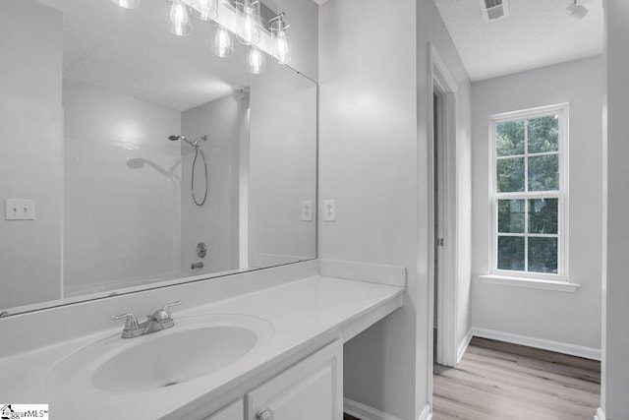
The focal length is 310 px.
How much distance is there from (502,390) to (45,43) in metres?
2.89

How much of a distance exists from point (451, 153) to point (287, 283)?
5.37 ft

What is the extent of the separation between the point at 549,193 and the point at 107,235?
332 cm

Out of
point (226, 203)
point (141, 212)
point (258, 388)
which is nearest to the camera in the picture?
point (258, 388)

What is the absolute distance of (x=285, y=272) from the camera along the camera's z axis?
1.70m

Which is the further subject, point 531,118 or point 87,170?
point 531,118

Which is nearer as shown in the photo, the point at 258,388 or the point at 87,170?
the point at 258,388

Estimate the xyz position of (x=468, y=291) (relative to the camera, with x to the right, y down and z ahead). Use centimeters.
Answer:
(145, 77, 293)

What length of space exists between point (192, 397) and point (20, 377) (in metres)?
0.44

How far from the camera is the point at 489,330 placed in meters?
2.97

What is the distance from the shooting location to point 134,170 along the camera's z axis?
3.64 feet

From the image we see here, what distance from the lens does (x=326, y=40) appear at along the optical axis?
193cm

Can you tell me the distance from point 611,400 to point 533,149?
2.11m

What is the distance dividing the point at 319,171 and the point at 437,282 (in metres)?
1.39

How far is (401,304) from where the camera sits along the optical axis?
5.26 feet

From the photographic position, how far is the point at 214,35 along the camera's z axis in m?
1.37

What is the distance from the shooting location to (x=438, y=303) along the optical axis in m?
2.43

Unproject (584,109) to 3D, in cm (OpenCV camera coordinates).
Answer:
(228, -85, 262)

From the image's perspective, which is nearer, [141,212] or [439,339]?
[141,212]

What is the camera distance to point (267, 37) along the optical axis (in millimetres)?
1640

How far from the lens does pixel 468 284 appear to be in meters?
2.93

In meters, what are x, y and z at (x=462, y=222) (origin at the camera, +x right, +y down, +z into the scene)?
(1.27, 0.11, 2.67)

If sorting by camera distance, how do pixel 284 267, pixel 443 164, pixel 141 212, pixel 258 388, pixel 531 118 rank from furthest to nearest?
pixel 531 118 → pixel 443 164 → pixel 284 267 → pixel 141 212 → pixel 258 388
